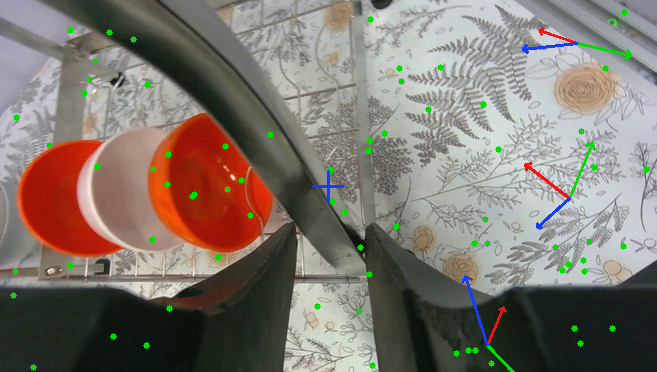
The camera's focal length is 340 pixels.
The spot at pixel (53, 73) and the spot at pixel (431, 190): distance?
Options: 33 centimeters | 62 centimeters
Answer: 62 centimeters
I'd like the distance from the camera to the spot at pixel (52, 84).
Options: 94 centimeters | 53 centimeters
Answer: 53 centimeters
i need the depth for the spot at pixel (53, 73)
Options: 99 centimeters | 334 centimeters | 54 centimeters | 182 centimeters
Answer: 54 centimeters
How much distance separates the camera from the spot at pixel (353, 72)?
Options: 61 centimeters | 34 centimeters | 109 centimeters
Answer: 34 centimeters
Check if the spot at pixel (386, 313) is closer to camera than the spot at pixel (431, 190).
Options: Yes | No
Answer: Yes
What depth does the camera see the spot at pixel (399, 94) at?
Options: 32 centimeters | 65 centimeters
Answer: 32 centimeters
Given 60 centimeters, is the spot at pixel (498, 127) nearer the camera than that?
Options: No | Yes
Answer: Yes
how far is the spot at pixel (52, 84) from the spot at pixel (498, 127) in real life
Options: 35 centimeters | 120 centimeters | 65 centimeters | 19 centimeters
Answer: 65 centimeters
